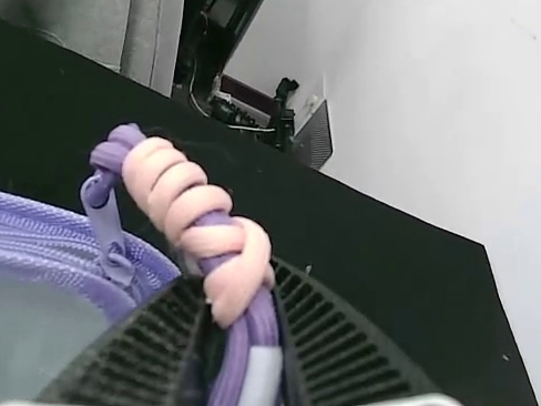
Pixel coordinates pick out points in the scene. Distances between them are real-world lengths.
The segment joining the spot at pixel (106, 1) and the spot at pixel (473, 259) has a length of 61.1 centimetres.
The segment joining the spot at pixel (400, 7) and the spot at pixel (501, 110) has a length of 60.8 centimetres.
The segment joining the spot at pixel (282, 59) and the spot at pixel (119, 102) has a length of 146.3 centimetres.
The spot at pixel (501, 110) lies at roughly 88.0 centimetres from the camera.
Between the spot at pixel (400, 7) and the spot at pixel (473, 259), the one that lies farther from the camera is the spot at pixel (400, 7).
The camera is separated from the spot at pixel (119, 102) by 52.6 centimetres.
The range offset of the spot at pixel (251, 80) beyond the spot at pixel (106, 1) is 133.1 centimetres.
